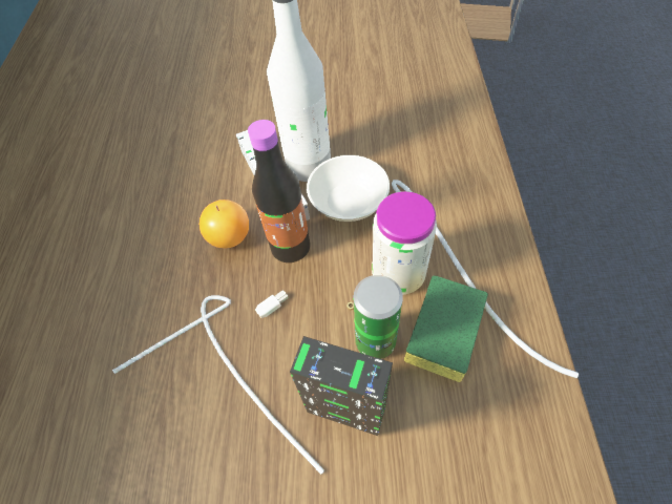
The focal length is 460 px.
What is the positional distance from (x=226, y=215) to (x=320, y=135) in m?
0.185

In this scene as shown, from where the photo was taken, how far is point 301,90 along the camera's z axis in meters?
0.610

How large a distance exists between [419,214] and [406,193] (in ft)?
0.112

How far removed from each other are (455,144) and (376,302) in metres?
0.415

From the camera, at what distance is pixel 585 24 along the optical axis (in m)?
2.303

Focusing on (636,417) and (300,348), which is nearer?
(300,348)

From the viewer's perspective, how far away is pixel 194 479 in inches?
20.81

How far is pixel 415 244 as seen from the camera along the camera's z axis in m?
0.535

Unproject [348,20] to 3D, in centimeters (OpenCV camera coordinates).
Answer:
(2.6, -50.3, 100.1)

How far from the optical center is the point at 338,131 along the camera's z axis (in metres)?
0.819

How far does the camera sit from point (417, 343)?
0.560 meters

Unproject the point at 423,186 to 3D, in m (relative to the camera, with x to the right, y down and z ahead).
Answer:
(0.141, -0.106, 0.742)

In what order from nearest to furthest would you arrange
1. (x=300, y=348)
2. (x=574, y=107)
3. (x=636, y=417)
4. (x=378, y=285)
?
(x=300, y=348) < (x=378, y=285) < (x=636, y=417) < (x=574, y=107)

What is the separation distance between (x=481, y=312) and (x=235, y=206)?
367 millimetres

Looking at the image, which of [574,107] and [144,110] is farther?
[574,107]

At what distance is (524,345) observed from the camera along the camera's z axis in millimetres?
585

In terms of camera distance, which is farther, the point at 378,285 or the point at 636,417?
the point at 636,417

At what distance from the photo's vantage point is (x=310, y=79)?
0.604 metres

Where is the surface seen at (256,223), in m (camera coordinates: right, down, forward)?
(-0.124, -0.045, 0.720)

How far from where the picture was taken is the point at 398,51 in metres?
0.932

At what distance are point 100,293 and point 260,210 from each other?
0.283 m

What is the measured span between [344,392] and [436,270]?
11.34 inches

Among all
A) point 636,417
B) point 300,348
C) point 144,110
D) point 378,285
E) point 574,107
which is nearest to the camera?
point 300,348
